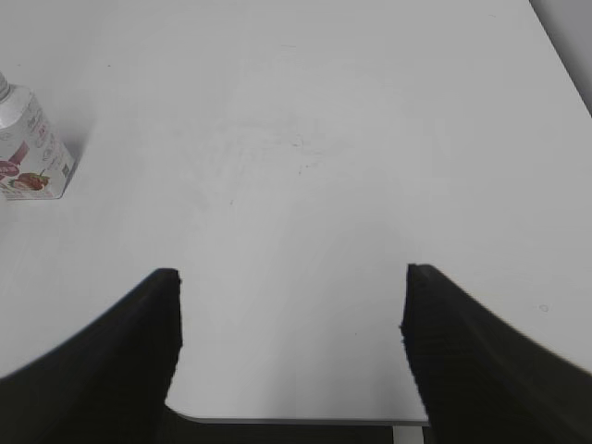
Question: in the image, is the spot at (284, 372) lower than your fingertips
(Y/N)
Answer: Y

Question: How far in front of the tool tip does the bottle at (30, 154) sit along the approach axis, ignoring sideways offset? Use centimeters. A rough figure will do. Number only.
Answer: 29

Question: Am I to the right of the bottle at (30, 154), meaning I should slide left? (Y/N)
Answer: Y

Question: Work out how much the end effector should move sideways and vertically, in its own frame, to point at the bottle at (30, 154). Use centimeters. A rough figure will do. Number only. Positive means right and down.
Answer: [-23, 5]

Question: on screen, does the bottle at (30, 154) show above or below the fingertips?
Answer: above

